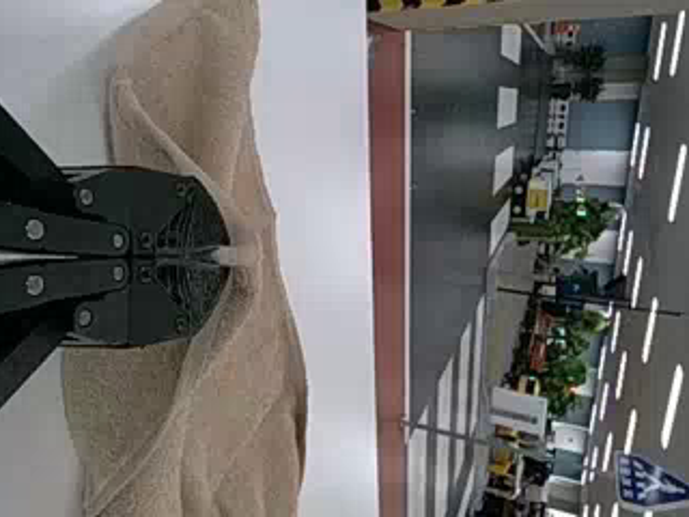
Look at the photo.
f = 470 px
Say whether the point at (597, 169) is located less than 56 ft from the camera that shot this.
yes
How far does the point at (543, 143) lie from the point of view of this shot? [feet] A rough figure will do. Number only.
41
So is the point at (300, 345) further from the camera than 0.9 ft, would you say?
yes
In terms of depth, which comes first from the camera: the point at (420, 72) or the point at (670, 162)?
point at (420, 72)
